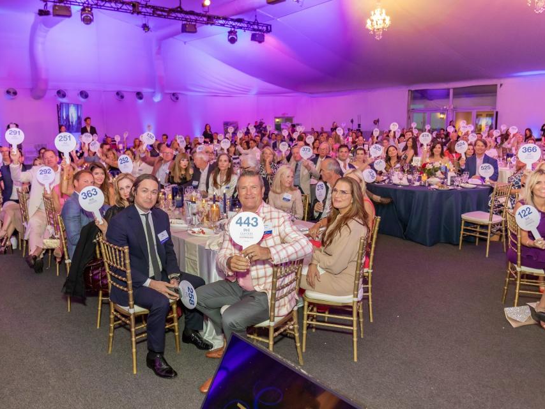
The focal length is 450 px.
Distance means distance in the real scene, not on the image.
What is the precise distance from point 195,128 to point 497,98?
1352cm

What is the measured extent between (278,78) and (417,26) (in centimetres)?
896

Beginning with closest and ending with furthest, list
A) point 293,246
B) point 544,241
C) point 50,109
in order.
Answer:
point 293,246, point 544,241, point 50,109

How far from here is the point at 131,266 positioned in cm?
324

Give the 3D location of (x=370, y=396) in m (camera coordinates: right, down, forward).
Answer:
(0.64, 1.24, 2.93)

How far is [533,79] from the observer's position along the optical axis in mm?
16943

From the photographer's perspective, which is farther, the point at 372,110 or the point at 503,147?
the point at 372,110

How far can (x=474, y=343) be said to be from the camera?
11.8ft

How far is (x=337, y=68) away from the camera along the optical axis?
19.0 meters

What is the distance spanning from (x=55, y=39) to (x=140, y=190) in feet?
54.4

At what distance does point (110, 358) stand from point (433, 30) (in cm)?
1397

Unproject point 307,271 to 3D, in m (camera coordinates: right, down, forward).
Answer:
(0.27, 0.51, 3.46)

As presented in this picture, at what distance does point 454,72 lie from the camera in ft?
57.0

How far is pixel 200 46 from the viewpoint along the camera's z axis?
67.1 feet

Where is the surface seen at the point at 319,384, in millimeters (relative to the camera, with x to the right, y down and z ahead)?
(107, 406, 1021)

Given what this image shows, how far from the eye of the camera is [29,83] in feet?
56.7

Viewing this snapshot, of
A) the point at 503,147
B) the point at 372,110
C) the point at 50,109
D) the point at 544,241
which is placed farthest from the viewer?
the point at 372,110

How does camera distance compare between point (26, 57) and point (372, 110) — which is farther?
point (372, 110)

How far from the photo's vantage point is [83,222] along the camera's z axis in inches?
174

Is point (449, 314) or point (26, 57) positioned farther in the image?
point (26, 57)

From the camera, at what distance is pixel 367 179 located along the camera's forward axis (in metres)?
6.45

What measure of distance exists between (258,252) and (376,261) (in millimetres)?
3310

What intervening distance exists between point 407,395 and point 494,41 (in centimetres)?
1408
